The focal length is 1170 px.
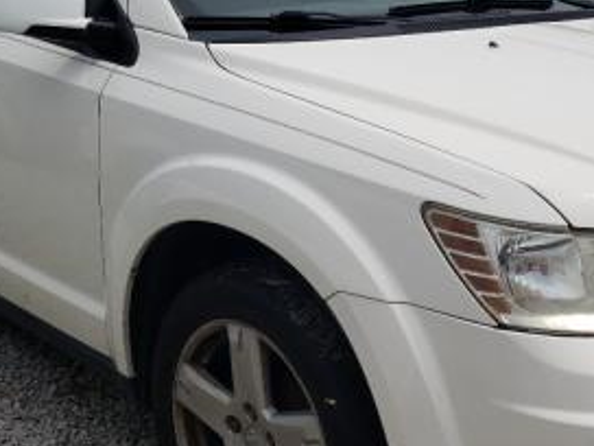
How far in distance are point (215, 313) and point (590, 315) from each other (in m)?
0.86

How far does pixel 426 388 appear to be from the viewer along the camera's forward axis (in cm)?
208

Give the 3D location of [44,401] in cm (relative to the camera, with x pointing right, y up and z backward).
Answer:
(-80, -56, -377)

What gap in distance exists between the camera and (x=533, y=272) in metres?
2.01

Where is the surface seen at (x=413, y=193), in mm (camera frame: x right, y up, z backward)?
(211, 53, -2104)

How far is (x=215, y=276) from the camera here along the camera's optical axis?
2528 mm

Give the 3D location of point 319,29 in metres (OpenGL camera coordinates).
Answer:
(0.06, 0.46, -2.79)

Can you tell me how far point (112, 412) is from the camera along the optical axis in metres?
3.67

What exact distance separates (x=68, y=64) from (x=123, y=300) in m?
0.62

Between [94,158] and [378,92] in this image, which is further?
[94,158]

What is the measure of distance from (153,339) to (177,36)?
0.73 m

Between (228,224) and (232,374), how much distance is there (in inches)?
13.4

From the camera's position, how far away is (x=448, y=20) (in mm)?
2970

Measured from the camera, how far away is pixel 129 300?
2.84m

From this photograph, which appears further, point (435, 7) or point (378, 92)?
point (435, 7)

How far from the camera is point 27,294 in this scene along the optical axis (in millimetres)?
3308

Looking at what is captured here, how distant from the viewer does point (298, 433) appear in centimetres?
239

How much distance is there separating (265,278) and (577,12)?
4.77 ft

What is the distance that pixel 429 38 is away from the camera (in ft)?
9.23

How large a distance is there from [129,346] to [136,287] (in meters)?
0.16
